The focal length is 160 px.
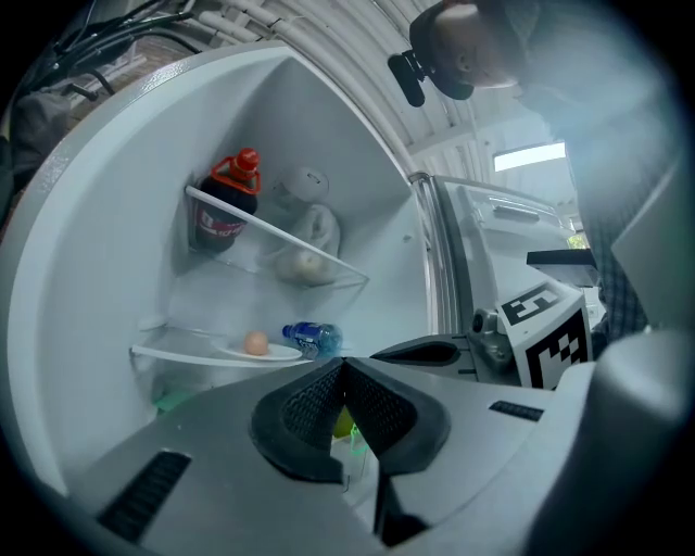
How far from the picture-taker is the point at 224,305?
1.244 feet

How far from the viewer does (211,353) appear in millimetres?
328

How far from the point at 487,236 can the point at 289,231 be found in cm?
53.0

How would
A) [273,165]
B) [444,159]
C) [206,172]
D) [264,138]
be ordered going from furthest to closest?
[444,159]
[273,165]
[264,138]
[206,172]

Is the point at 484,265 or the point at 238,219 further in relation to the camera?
the point at 484,265

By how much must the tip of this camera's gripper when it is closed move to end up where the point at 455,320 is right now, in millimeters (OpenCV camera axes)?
(199, 28, 155)

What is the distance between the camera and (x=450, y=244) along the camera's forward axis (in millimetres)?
307

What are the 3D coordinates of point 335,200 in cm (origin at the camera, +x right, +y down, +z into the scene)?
(-2.7, -21.7, 43.3)

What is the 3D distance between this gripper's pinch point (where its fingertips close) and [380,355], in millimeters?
65

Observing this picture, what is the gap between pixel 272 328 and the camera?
46.7 centimetres

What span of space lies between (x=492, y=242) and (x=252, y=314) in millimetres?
637

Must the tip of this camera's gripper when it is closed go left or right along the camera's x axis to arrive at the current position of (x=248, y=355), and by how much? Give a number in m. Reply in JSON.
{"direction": "left", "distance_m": 0.142}

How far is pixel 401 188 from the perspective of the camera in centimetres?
38.4

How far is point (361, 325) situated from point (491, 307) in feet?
0.944

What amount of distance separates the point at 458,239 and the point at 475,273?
0.080 m

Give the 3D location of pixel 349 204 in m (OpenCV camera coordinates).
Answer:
(0.013, -0.210, 0.447)

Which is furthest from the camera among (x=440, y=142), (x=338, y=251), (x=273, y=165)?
(x=440, y=142)

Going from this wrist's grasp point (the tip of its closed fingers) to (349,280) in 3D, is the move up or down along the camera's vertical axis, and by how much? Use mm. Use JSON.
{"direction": "up", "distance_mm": 44}

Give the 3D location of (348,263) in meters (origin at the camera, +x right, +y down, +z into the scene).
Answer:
(0.010, -0.042, 0.484)

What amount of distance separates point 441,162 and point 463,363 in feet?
7.377

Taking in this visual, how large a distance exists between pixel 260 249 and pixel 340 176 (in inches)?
12.65

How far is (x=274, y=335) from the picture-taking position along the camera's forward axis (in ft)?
1.533

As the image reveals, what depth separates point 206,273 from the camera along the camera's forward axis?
14.02 inches

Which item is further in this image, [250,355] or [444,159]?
[444,159]

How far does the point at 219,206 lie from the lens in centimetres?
17.9

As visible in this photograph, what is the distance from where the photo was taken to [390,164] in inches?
12.74

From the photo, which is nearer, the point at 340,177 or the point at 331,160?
the point at 331,160
